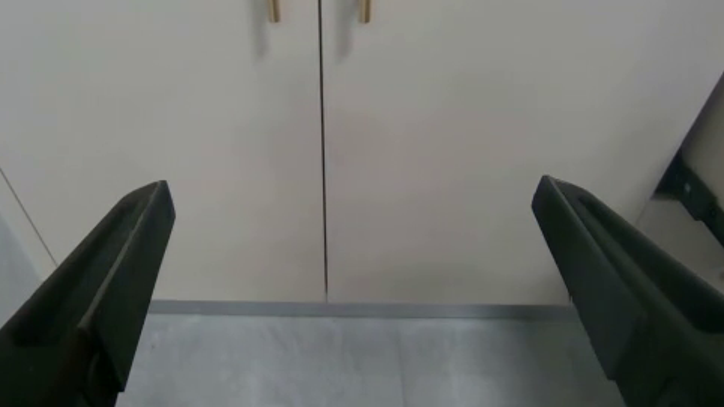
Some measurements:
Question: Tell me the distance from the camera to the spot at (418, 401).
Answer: 73.4 centimeters

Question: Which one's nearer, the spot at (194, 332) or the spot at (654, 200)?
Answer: The spot at (654, 200)

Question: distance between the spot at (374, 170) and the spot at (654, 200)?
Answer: 33.8 centimeters

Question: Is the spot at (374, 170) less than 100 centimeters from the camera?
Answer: Yes

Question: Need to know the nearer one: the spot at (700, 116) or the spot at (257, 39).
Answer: The spot at (257, 39)

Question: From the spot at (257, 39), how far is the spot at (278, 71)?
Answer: 3.7 centimeters

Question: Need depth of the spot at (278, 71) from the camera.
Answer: 48.1 centimeters

